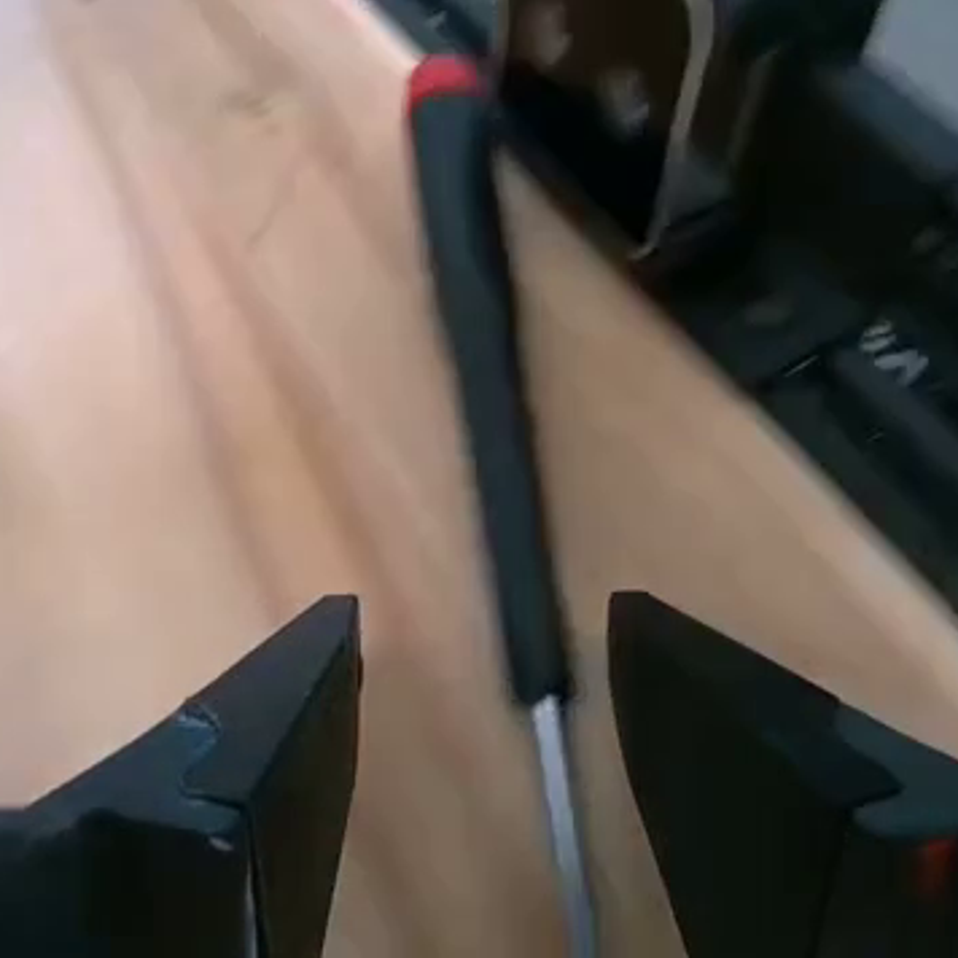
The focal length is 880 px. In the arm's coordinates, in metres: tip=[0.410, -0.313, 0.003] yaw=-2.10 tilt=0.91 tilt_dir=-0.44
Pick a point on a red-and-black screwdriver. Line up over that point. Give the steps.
Red-and-black screwdriver: pixel (477, 394)
Where the gripper would land: (499, 634)
Error right in the image ≈ 0.000 m
Error up in the image ≈ 0.034 m
Image right, in the arm's axes = (cos(yaw), sin(yaw)) = (cos(-2.10), sin(-2.10)) = (-0.505, -0.863)
Image up, in the arm's axes = (-sin(yaw), cos(yaw)) = (0.863, -0.505)
Move = error right · image right + error up · image up = 0.000 · (-0.505, -0.863) + 0.034 · (0.863, -0.505) = (0.029, -0.017) m
New position = tip + move = (0.410, -0.313) + (0.029, -0.017) = (0.439, -0.330) m
Distance to move = √(0.029² + (-0.017)²) = 0.034 m
Lined up before moving (within 0.02 m)? 0.034 ≥ 0.02, so no
